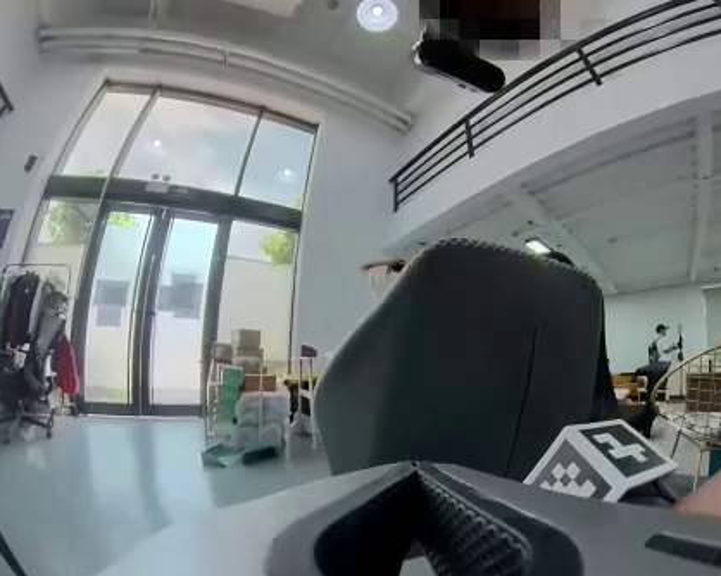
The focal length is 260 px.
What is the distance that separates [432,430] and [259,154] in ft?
13.845

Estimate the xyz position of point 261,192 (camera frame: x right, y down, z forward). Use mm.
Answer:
(-1344, -1297, 3502)

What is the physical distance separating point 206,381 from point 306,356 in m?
1.392

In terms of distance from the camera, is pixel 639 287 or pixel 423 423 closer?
pixel 423 423

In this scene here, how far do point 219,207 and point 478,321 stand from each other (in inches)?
145.13

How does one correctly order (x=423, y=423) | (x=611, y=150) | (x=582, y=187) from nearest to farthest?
(x=423, y=423) < (x=611, y=150) < (x=582, y=187)

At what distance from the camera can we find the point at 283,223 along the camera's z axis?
3518 millimetres

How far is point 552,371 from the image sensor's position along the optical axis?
23.7cm

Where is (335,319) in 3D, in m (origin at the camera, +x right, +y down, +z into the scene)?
(-0.322, 0.398, 3.316)

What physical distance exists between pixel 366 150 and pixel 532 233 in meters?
2.813

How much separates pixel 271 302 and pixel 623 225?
4.789 meters

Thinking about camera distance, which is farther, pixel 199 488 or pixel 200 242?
pixel 200 242

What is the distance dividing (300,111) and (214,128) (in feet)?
4.176

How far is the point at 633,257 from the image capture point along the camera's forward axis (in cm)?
301.0

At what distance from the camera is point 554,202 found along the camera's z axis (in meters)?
2.546

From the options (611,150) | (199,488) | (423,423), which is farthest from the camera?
(611,150)

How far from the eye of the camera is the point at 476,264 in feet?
0.753

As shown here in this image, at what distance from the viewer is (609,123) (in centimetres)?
128.1

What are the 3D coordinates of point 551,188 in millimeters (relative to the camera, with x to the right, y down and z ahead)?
(2018, -1184, 2366)

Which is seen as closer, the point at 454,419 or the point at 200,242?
the point at 454,419

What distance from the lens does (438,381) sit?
22.6 centimetres

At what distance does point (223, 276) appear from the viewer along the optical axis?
310.8 centimetres

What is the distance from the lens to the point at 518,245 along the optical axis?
360.7 cm
